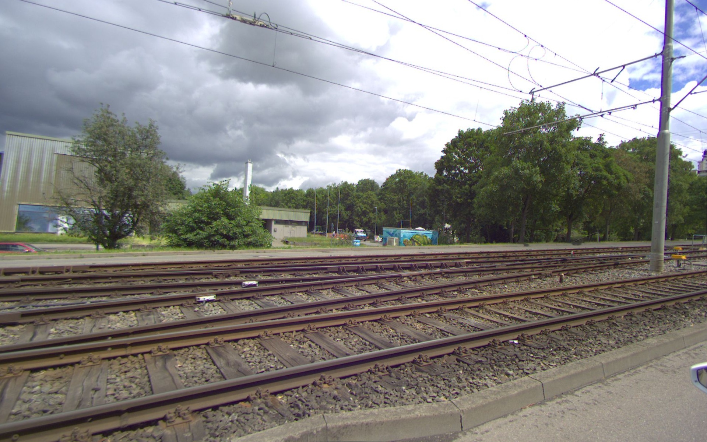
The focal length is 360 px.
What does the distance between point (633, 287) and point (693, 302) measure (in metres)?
2.12

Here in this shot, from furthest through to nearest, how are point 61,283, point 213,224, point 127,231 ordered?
point 127,231
point 213,224
point 61,283

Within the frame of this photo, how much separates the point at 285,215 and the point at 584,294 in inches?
1951

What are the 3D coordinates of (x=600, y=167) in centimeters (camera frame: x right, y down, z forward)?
(1933, -432, 2874)

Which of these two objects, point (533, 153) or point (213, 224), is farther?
point (533, 153)

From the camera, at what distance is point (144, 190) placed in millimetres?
18261

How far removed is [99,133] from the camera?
18.6 metres

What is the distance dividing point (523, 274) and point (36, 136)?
49.6 m

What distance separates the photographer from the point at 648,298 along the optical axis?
686cm

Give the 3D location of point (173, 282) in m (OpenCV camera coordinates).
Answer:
(-3.47, 1.08, 6.90)

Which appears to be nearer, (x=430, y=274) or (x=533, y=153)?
(x=430, y=274)

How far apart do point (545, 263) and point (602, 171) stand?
21.4 meters

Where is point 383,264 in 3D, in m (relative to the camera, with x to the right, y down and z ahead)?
(0.80, 1.17, 10.70)

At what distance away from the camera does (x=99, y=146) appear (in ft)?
60.0

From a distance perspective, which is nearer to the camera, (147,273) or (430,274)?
(147,273)

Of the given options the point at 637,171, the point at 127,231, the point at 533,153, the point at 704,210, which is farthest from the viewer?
the point at 704,210

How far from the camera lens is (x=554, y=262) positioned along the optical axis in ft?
40.4

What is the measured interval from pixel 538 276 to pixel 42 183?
156 feet

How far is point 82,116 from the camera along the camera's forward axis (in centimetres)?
1813

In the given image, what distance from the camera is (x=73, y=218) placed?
1953 centimetres

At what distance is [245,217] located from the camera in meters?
16.8

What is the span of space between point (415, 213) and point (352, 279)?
218 ft

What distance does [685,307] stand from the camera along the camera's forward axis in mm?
6557
